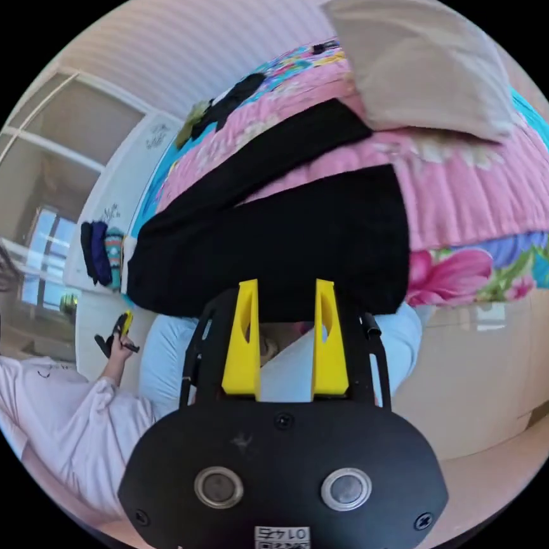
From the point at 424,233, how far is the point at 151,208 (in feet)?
5.171

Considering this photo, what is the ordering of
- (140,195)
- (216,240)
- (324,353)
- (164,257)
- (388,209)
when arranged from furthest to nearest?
1. (140,195)
2. (164,257)
3. (216,240)
4. (388,209)
5. (324,353)

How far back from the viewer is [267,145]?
41.5 cm

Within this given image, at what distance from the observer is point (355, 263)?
0.241m

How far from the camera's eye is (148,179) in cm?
141.2

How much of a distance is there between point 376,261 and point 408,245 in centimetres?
5.3

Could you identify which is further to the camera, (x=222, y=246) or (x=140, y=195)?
(x=140, y=195)

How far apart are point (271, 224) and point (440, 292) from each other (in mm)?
319

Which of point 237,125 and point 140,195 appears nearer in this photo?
point 237,125

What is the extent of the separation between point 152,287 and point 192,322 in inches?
9.27

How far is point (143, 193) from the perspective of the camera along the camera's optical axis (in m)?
1.383

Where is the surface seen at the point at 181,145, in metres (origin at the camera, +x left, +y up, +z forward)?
(0.809, 1.105, 1.194)

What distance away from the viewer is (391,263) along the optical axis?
0.719 feet

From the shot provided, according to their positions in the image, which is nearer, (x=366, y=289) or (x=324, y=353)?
(x=324, y=353)

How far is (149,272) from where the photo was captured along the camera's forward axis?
662mm

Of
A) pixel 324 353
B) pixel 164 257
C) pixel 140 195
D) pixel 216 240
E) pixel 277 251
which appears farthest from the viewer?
pixel 140 195

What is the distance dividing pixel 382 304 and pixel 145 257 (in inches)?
36.72

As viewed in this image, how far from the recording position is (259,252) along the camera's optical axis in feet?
1.121

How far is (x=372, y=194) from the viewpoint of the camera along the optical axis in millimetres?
227

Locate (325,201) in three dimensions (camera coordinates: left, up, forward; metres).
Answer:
(-0.081, 0.118, 0.270)

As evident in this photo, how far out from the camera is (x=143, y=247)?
2.536 ft

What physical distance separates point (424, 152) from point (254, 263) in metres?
0.377

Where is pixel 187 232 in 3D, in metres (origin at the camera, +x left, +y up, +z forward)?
(0.268, 0.129, 0.512)
